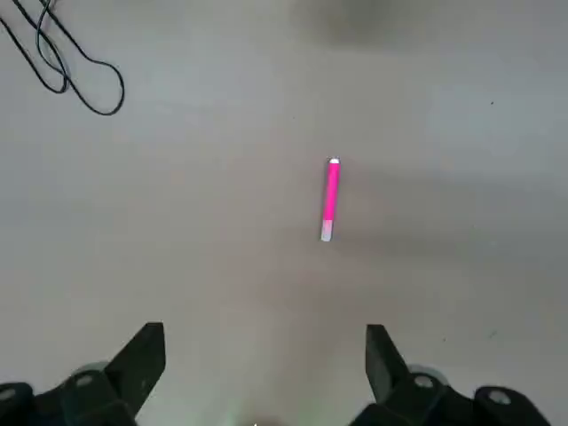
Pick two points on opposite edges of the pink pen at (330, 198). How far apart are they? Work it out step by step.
Actual size ~ 13.5 cm
Opposite edges: (325, 241), (335, 158)
Size in pixels = sqrt((335 - 325)**2 + (241 - 158)**2) = 84 px
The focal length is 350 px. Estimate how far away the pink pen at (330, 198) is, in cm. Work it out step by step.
Depth = focal length * actual size / size in pixels = 350 * 13.5 / 84 = 56.2 cm
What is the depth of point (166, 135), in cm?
53.8
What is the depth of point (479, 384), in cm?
63.4
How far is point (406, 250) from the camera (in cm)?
57.3
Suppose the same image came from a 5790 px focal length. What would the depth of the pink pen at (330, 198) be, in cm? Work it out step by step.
Depth = focal length * actual size / size in pixels = 5790 * 13.5 / 84 = 930.5 cm
